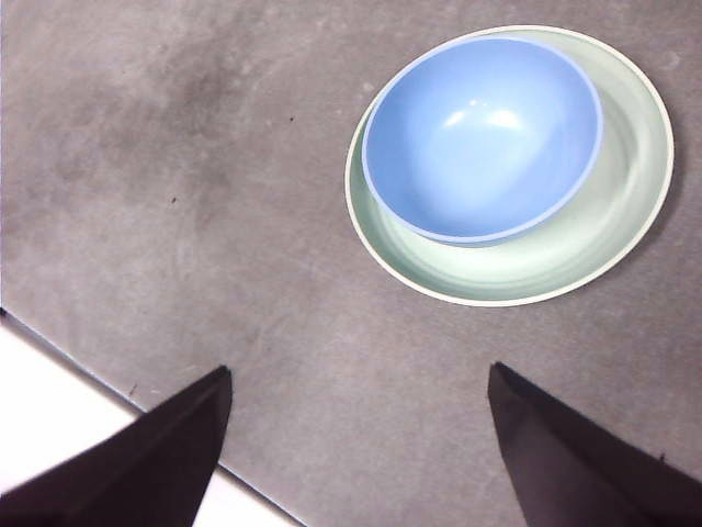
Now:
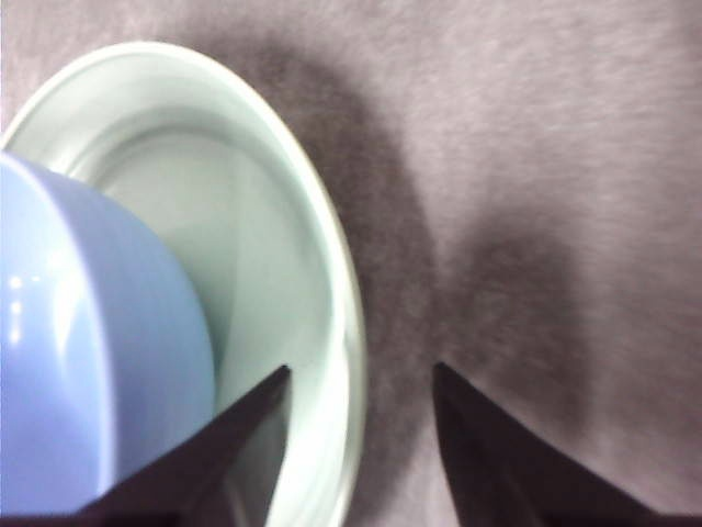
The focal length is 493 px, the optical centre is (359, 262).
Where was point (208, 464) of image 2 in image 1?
on the gripper
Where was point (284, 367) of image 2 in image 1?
on the gripper
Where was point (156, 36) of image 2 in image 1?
out of view
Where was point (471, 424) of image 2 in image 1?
on the gripper
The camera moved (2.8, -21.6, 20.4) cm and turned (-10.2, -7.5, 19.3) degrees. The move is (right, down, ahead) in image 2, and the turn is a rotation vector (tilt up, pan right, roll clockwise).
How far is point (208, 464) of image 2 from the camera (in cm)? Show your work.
Same point in image 1: it moves with the camera, so can't triangulate
Depth by eye ≈ 7.8 cm
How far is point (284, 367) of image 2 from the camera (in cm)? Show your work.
Same point in image 1: it moves with the camera, so can't triangulate
Depth by eye ≈ 12.0 cm
